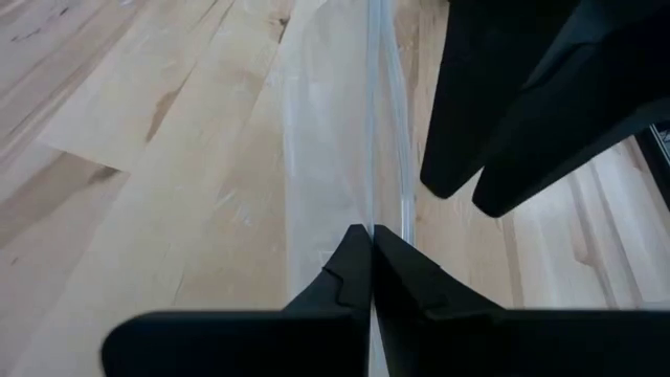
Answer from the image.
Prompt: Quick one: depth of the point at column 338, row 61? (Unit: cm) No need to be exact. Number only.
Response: 29

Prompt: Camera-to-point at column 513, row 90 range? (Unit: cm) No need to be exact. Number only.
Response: 8

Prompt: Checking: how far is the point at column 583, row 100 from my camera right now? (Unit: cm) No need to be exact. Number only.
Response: 11

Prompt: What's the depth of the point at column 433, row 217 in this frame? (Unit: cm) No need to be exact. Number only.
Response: 25

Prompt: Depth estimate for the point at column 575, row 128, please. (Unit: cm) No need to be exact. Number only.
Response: 11

